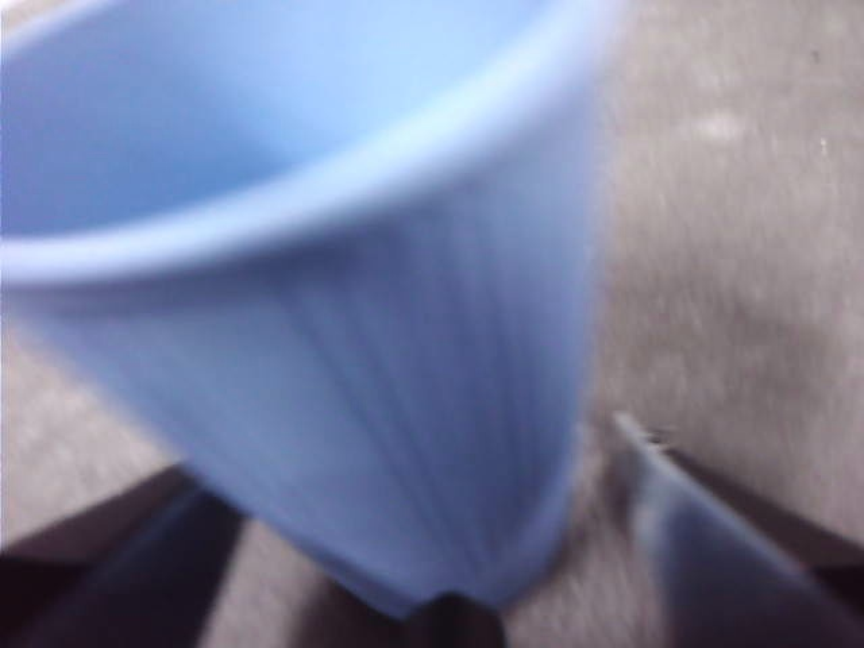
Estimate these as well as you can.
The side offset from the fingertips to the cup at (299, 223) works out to 0.6 inches to the left.
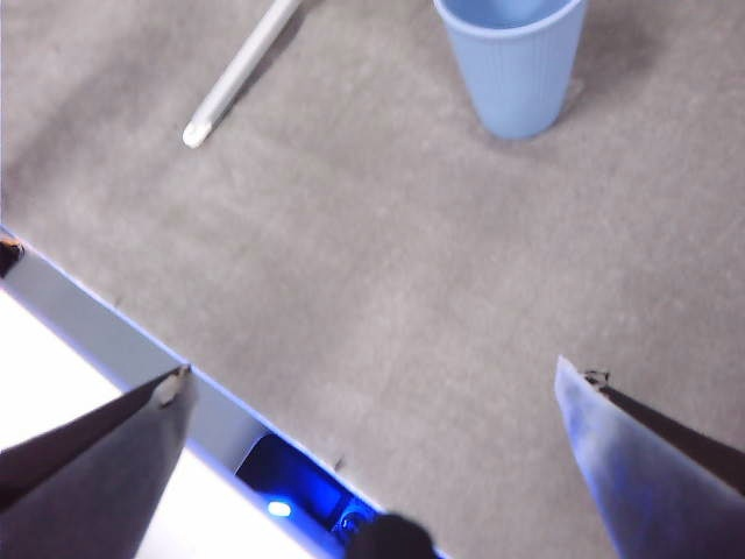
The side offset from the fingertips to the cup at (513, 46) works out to 2.6 inches to the right.
